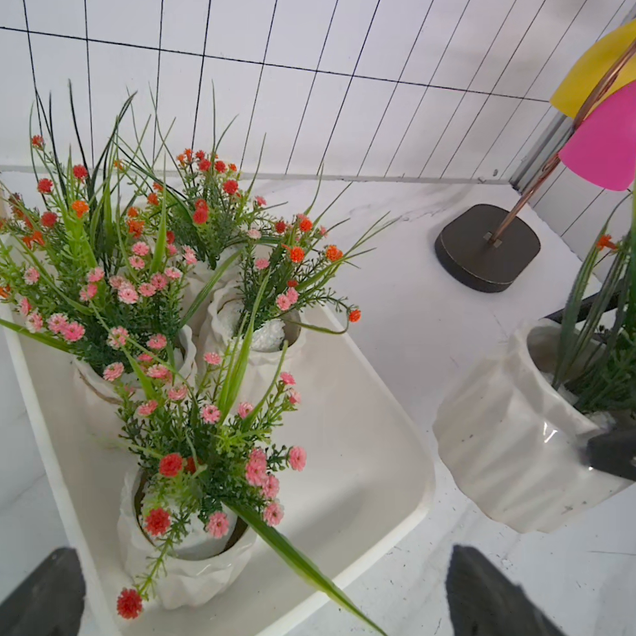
Which direction and how far sideways to align the fingertips with the pot seen at (x=507, y=442)?
12.9 centimeters right
How far is the fingertip position from the box seen at (x=353, y=455)?
approximately 31.5 centimeters
What depth would a depth sensor at the camera report for the pot seen at (x=507, y=442)?
approximately 22.6 centimeters
